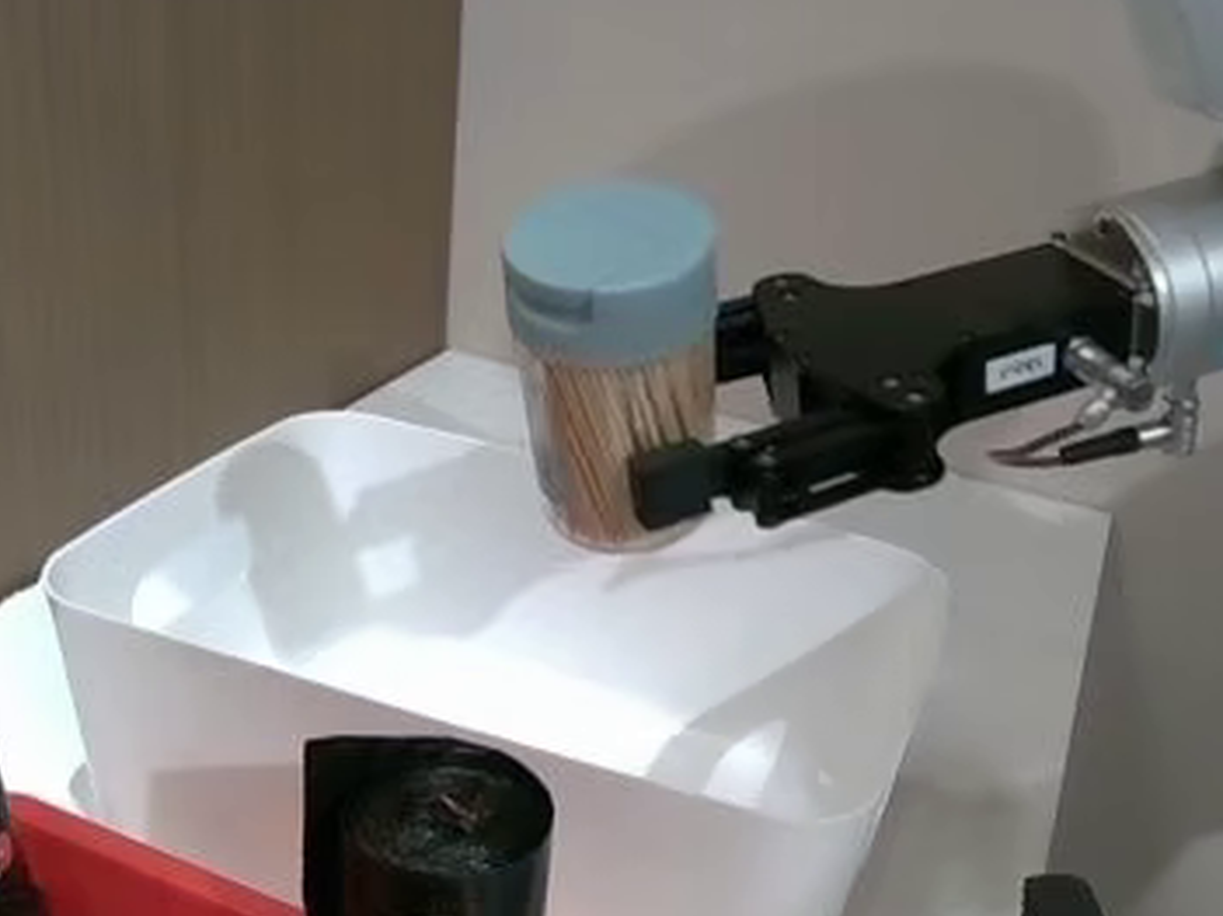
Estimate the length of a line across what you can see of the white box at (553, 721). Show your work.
Physical span ≈ 29.3 cm
Endpoints: (54, 555), (874, 828)
Span in the image = √((874 - 54)² + (828 - 555)²) = 864 px
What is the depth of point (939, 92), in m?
0.847
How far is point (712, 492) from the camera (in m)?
0.332
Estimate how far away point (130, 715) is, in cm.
46.3
